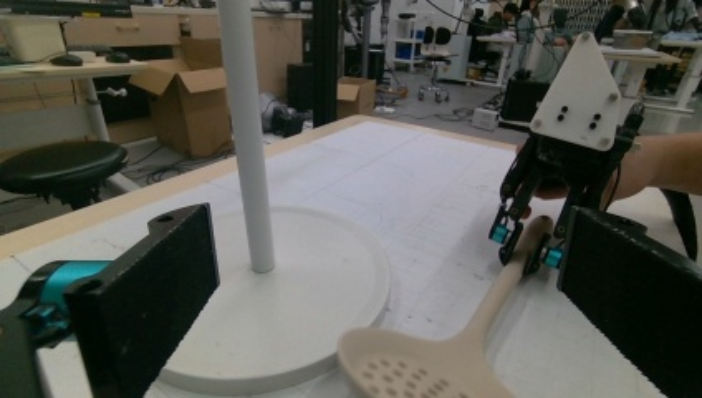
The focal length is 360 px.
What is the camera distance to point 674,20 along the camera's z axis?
3.131m

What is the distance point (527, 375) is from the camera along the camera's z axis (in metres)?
0.226

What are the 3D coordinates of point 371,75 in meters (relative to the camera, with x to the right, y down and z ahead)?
(0.207, -1.256, 3.655)

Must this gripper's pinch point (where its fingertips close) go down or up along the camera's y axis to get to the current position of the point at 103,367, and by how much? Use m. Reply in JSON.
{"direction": "down", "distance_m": 0.020}

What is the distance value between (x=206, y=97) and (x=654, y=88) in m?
4.030

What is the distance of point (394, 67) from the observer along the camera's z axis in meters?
4.255

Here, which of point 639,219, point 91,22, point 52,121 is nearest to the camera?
point 639,219

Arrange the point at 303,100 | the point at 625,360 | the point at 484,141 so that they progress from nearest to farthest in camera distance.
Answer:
the point at 625,360 → the point at 484,141 → the point at 303,100

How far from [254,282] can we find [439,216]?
0.728 feet

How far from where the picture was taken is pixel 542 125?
0.283 metres

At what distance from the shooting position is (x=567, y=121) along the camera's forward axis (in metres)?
0.272

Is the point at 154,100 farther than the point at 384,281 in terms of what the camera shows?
Yes

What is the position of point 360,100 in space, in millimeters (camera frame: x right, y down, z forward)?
(64, -716, 2612)

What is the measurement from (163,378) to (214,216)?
0.181 meters

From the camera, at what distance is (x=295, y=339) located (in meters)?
0.231

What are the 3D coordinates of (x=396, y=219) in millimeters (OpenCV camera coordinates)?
(50, 23, 395)

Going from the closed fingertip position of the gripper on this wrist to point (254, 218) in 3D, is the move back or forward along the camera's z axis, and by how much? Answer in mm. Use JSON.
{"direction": "forward", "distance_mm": 152}

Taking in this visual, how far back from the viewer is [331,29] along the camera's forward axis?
1.365 metres

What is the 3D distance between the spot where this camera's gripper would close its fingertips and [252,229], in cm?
17.8

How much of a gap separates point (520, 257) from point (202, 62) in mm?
2584

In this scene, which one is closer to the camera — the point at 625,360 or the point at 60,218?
the point at 625,360

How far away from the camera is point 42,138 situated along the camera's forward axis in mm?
1552

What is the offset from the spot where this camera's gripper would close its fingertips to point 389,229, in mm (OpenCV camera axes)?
(31, 24, 262)

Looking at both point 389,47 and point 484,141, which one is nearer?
point 484,141

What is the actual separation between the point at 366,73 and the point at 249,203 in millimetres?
3484

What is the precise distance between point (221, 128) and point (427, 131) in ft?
6.101

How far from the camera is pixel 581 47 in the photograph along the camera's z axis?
26.8 cm
